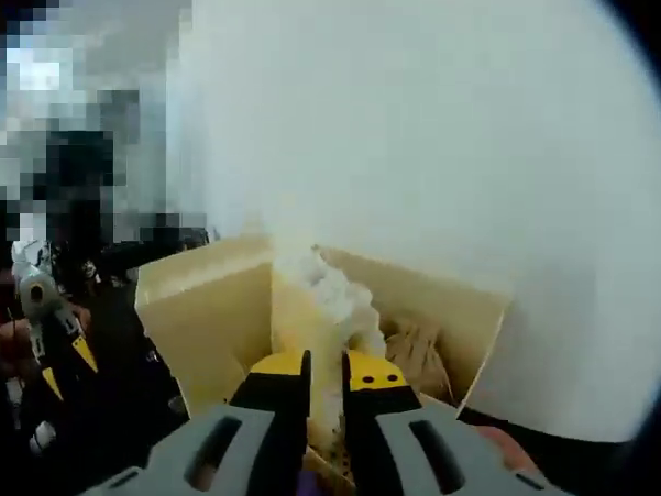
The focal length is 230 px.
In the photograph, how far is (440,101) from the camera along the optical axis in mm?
127

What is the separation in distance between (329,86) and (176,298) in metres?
0.256

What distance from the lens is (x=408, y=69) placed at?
133 mm

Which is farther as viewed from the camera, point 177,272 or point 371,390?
point 177,272

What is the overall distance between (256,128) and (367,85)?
218 millimetres

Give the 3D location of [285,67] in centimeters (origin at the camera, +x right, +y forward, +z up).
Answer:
(-5.8, 23.0, 23.3)

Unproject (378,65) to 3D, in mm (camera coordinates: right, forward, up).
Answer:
(41, 148, 154)

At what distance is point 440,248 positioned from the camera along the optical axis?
0.164 metres

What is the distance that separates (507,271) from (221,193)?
57.8cm

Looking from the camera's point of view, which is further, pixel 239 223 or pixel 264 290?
pixel 239 223

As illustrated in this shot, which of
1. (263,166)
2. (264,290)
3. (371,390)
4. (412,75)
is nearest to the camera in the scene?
(371,390)

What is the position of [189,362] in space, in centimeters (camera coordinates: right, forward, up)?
(-15.1, 19.4, -12.4)

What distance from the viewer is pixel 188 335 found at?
0.193 meters

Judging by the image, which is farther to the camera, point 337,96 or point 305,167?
point 305,167

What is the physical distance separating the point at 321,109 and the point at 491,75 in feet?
0.550

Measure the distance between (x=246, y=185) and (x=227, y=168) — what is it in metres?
0.114

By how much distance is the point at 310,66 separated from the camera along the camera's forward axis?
0.658ft

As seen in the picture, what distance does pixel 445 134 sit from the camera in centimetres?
13.4

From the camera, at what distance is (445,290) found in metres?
0.163

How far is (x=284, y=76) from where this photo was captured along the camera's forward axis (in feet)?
0.776

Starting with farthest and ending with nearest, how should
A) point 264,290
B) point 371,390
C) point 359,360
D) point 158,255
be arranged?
point 158,255, point 264,290, point 359,360, point 371,390

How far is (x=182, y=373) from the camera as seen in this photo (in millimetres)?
187

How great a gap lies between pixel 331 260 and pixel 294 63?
24.7 centimetres
